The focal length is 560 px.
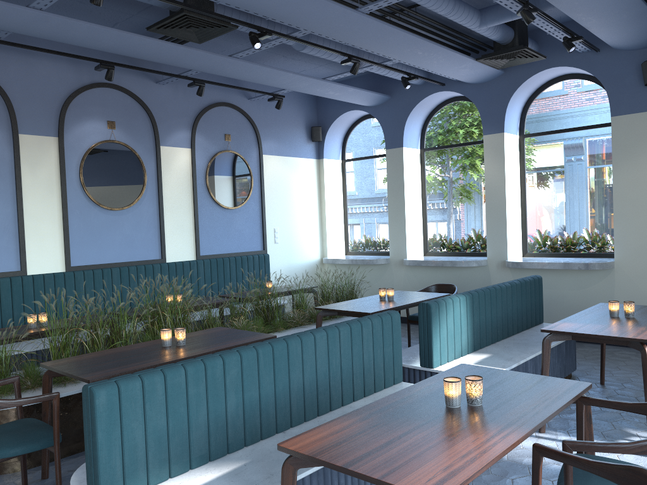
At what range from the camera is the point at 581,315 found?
14.8 feet

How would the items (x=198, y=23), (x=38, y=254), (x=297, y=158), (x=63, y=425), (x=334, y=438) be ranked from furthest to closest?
(x=297, y=158)
(x=38, y=254)
(x=198, y=23)
(x=63, y=425)
(x=334, y=438)

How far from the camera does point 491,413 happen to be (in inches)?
92.7

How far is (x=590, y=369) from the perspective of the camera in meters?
5.64

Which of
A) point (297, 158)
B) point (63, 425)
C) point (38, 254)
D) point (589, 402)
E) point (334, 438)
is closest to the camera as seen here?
point (334, 438)

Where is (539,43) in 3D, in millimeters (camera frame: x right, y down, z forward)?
(2699, -2494, 7009)

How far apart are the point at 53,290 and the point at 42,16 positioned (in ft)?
9.57

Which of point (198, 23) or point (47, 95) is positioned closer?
point (198, 23)

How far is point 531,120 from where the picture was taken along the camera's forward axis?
25.0ft

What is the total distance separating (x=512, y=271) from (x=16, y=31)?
243 inches

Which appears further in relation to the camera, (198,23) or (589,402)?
(198,23)

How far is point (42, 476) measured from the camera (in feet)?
11.9

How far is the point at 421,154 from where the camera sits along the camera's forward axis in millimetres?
8783

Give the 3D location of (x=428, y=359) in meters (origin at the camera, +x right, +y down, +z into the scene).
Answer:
(0.79, 0.89, 4.25)

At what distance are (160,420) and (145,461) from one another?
0.18 m

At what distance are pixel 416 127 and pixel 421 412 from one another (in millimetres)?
6780

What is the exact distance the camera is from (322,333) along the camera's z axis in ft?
10.9

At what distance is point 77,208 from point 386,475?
572 centimetres

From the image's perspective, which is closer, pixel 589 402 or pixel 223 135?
pixel 589 402

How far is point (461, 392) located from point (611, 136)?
5.09 m

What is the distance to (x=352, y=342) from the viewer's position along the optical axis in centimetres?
351

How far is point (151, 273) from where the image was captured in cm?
713

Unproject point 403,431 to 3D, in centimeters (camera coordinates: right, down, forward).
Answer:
(31, 74, 220)
